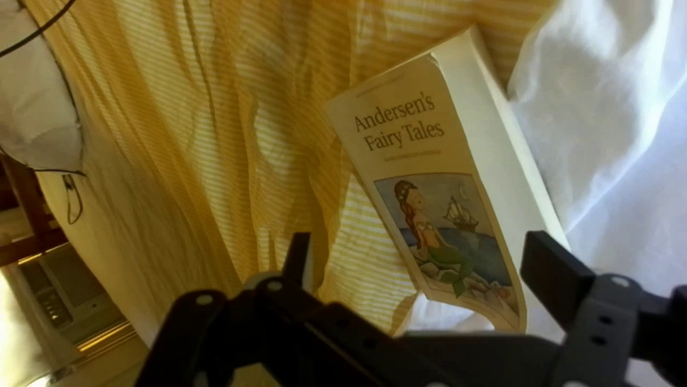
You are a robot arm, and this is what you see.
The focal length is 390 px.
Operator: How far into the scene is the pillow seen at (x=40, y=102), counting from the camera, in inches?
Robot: Its depth is about 37.6 inches.
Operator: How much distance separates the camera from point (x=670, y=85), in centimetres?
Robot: Depth: 18.5 centimetres.
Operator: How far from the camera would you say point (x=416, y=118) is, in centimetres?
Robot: The camera is 24.5 centimetres from point (x=416, y=118).
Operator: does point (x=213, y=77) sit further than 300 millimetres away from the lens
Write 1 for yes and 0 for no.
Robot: 1
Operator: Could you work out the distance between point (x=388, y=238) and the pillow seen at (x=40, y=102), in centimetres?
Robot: 102.6 centimetres
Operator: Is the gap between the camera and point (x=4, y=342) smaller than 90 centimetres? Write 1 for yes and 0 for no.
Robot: 0
